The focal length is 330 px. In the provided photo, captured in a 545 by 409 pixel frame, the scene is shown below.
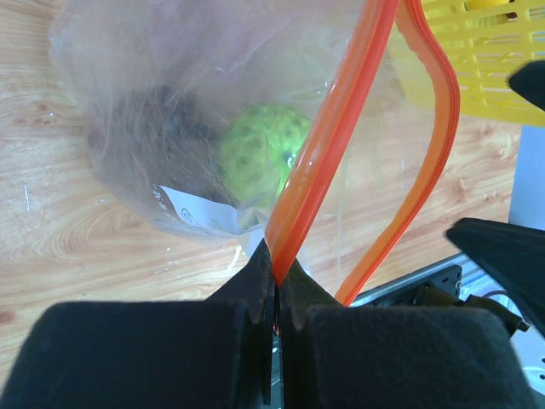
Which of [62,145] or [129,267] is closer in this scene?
[62,145]

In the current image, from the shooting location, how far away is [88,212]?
28.6 centimetres

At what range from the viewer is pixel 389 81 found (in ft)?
1.34

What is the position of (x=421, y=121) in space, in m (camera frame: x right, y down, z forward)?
(0.196, -0.117, 0.451)

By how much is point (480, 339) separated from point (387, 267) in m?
0.49

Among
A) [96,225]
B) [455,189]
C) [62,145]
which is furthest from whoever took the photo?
[455,189]

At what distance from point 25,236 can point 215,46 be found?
0.23 meters

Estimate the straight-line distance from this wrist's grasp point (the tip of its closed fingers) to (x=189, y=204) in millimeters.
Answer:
202

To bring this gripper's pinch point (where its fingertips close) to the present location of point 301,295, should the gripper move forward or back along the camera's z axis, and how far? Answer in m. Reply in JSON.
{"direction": "back", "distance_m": 0.063}

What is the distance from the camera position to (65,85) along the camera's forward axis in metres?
0.26

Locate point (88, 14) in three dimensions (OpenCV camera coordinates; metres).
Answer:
(-0.146, -0.149, 0.253)

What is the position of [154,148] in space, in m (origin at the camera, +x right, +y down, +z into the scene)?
(-0.113, -0.054, 0.304)

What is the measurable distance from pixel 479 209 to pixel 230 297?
0.61 meters

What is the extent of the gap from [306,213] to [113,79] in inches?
9.60

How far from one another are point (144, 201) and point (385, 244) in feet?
0.72

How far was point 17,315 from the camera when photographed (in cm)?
27.9

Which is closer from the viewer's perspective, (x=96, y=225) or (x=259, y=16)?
(x=96, y=225)

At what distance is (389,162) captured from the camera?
441 mm

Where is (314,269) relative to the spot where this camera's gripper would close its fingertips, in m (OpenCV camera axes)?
(0.048, 0.061, 0.275)

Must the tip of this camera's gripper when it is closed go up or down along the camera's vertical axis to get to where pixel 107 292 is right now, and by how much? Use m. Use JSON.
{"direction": "down", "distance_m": 0.061}

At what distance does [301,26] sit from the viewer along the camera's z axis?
1.130ft

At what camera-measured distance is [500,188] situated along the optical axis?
0.59m

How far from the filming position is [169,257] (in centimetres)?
33.0

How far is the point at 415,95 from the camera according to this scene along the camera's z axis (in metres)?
0.43

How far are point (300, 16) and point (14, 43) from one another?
9.81 inches

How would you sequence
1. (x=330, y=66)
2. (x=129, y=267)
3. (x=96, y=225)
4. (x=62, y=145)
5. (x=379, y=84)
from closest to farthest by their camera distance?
(x=62, y=145), (x=96, y=225), (x=129, y=267), (x=330, y=66), (x=379, y=84)

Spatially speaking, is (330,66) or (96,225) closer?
(96,225)
